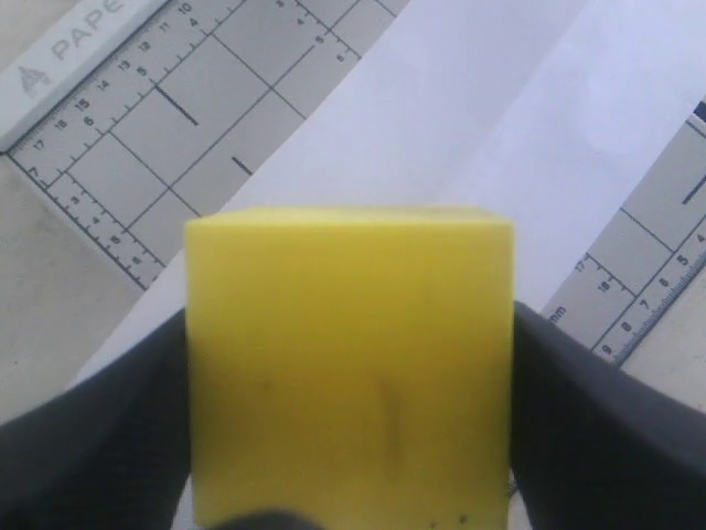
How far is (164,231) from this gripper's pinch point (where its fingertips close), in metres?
0.099

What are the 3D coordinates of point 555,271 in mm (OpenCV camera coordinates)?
(69, 10, 183)

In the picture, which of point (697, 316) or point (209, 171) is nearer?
point (209, 171)

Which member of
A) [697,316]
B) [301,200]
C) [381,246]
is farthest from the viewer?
[697,316]

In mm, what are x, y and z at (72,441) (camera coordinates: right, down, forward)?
(-38, 27, 74)

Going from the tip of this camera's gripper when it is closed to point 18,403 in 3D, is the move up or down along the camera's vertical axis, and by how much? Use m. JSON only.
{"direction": "down", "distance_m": 0.031}

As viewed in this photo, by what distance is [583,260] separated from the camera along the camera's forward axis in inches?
7.24

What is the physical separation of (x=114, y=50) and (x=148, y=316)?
0.317ft

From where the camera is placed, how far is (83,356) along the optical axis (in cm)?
21.4

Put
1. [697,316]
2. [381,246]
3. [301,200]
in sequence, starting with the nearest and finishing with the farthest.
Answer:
[381,246] → [301,200] → [697,316]

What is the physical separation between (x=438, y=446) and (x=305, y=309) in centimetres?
4.0

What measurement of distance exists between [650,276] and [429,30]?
11.5cm

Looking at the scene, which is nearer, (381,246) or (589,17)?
(381,246)

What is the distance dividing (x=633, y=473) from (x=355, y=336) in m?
0.048

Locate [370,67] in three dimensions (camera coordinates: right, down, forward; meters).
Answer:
(0.007, -0.062, 0.196)

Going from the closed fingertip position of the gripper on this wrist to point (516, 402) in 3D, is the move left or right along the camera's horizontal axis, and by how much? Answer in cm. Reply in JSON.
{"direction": "right", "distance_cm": 3.2}

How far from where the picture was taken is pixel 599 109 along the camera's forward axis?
0.193m

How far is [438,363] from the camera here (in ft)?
0.335

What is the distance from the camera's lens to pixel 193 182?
18.9cm

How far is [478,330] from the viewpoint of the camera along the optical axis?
105mm

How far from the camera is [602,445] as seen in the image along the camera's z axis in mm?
80

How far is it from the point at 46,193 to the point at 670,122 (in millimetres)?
218

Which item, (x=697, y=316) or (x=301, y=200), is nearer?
(x=301, y=200)

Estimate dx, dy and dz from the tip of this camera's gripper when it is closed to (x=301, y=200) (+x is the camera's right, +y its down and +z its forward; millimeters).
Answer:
(-19, -46, 67)

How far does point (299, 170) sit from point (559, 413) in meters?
0.123

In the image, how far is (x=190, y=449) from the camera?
0.354ft

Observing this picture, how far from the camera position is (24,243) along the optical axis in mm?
223
